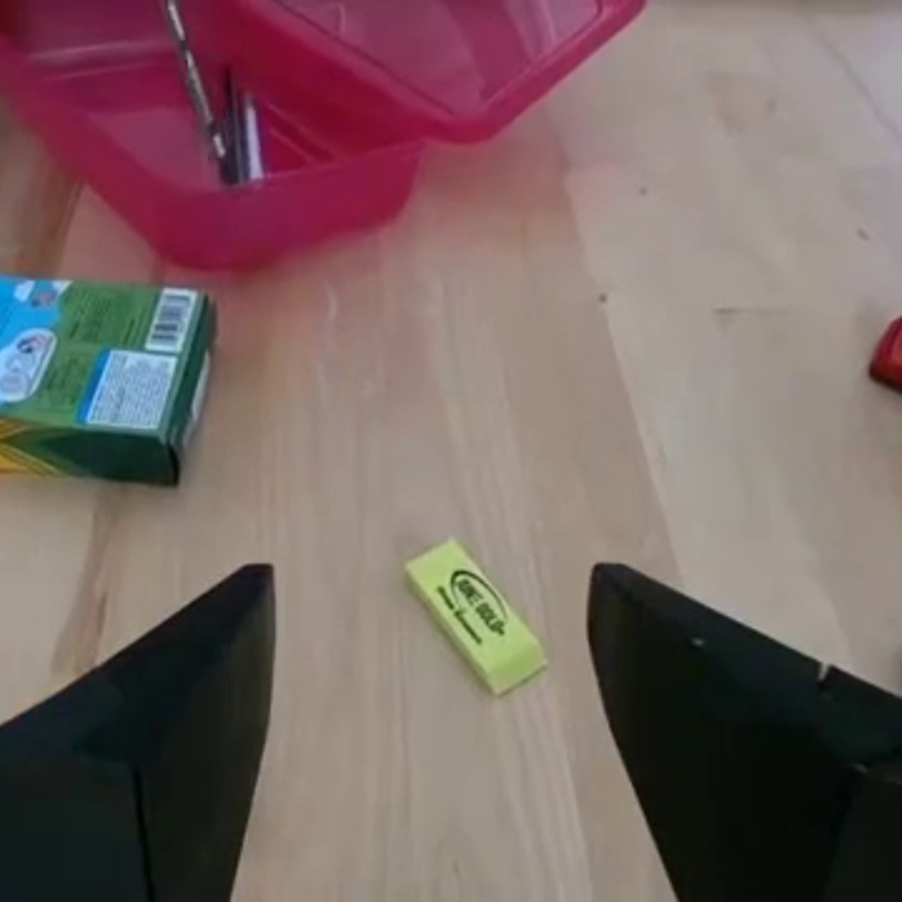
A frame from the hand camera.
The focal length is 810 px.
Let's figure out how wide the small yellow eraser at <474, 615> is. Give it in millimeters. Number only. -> 21
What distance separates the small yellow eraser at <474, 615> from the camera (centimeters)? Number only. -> 25
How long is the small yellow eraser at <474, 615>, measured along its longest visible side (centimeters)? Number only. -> 5
